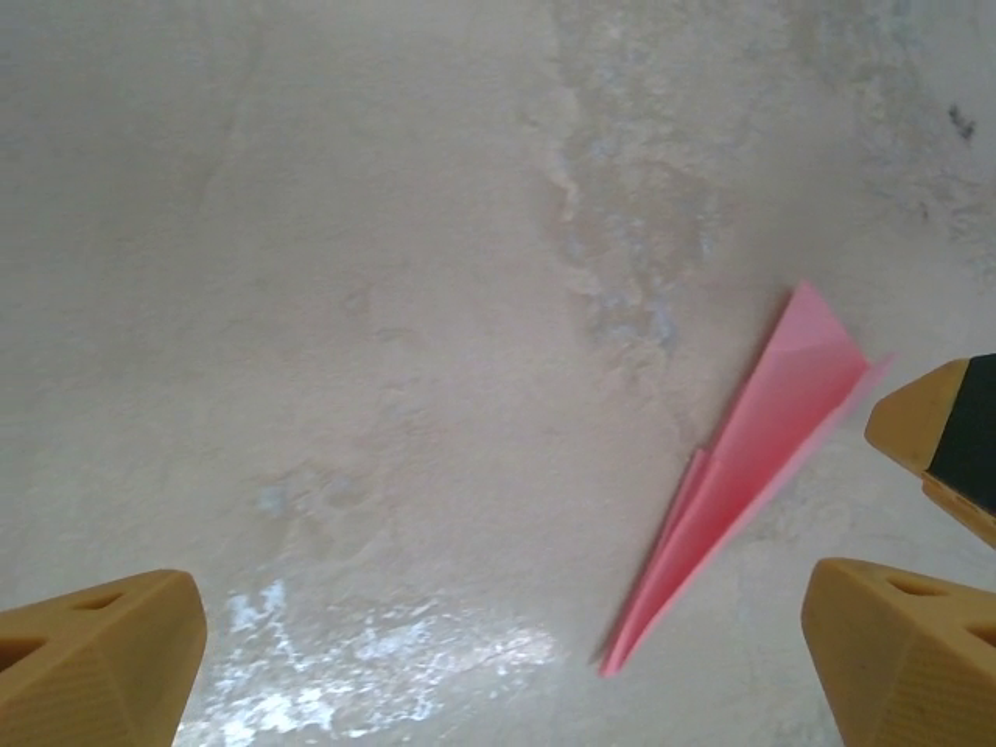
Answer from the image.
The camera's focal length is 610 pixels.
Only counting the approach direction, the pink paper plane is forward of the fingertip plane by 0.192 m.
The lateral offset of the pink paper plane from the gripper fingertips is 0.152 m right.
